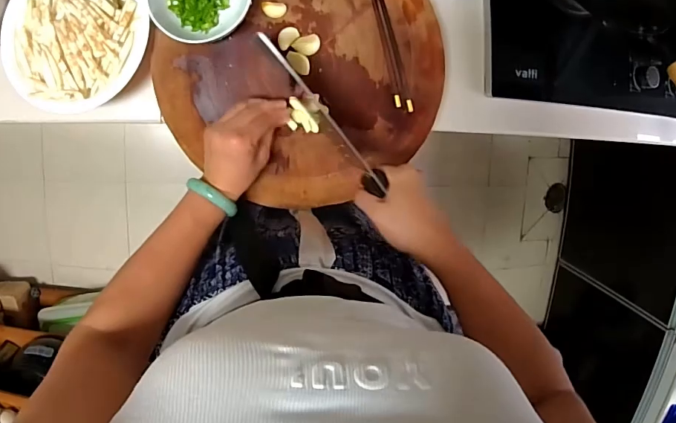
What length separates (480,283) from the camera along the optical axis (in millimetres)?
417

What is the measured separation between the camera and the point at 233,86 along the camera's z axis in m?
0.531

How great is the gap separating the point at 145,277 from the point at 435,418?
0.303 m

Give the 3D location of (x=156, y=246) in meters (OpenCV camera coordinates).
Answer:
(-0.185, 0.038, 0.445)

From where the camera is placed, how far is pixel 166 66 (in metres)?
0.511

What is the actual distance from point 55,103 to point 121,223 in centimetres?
97.3

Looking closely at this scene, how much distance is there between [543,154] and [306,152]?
52.98 inches

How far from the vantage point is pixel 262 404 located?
23.1 cm

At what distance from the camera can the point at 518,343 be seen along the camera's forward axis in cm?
38.8

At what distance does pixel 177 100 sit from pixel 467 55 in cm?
41.9

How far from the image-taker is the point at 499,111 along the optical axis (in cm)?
69.3

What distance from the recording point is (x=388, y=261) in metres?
0.482

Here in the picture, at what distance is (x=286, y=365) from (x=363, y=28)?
0.431m

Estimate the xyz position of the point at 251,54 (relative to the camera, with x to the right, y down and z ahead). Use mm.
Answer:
(-102, -191, 526)

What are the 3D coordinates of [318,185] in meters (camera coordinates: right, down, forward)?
(-0.024, -0.033, 0.575)

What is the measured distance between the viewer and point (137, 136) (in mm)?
1332

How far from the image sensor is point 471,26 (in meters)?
0.621
